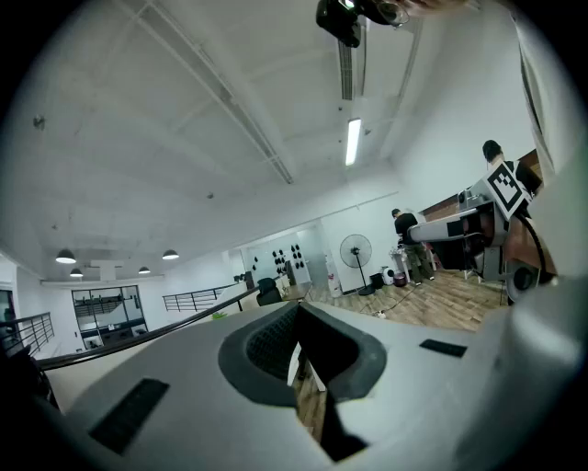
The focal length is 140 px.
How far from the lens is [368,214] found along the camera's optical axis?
3346 mm

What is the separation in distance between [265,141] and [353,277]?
3593 mm

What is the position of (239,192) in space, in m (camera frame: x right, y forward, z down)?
(-1.667, 3.835, -1.215)

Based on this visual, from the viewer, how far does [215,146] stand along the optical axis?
2.09m

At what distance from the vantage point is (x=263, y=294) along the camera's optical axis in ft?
4.95

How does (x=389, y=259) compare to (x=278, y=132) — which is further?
(x=389, y=259)

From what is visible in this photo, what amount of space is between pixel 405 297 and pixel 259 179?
428.0 centimetres

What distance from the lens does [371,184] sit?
3.38m

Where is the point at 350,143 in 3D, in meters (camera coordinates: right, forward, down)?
(0.957, 2.105, -1.603)

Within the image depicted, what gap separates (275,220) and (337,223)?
1684 mm

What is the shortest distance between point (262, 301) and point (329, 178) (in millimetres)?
3407

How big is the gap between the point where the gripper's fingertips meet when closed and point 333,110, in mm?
2912

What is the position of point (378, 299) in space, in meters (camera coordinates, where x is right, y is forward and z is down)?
(1.667, 2.442, 1.332)

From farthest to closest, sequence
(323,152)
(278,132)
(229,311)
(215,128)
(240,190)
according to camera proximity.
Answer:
1. (240,190)
2. (323,152)
3. (278,132)
4. (215,128)
5. (229,311)

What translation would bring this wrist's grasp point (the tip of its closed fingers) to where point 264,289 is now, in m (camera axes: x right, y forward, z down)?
(-0.383, 1.439, 0.597)

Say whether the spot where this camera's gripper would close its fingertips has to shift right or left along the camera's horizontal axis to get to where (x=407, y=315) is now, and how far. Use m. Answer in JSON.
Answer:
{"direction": "right", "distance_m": 1.593}

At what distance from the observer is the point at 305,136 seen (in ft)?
7.98

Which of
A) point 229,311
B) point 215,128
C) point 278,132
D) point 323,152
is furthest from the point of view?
point 323,152

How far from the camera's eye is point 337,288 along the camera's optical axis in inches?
136.02

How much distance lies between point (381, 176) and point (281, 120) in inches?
116.78

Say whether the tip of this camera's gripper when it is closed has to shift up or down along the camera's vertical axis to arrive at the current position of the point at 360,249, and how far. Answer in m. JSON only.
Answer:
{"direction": "down", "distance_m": 0.335}

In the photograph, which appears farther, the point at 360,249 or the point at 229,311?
the point at 360,249

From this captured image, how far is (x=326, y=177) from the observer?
364.5cm

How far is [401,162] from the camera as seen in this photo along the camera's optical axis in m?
2.84

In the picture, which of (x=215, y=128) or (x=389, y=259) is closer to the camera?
(x=215, y=128)

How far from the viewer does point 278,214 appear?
149.56 inches

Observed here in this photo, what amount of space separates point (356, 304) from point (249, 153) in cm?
381.3
